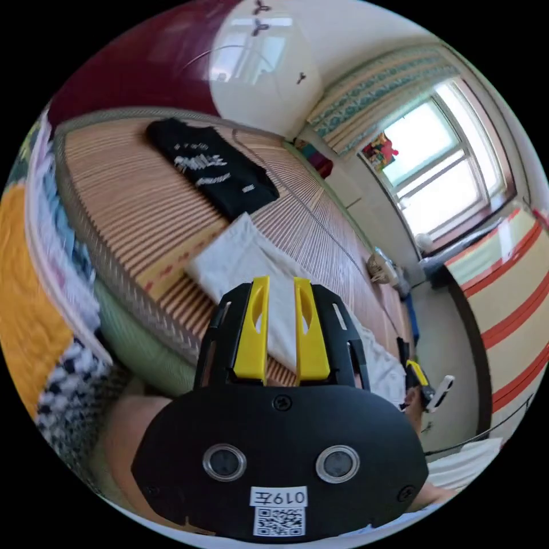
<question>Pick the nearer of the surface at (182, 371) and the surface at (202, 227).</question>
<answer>The surface at (182, 371)</answer>
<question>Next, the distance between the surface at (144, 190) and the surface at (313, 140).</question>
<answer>88.8 inches</answer>
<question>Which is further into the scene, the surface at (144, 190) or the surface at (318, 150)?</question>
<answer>The surface at (318, 150)</answer>
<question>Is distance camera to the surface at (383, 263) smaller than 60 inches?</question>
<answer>Yes</answer>
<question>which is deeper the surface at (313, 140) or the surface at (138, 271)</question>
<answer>The surface at (313, 140)</answer>
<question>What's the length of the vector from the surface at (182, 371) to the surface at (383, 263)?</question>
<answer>58.4 inches</answer>
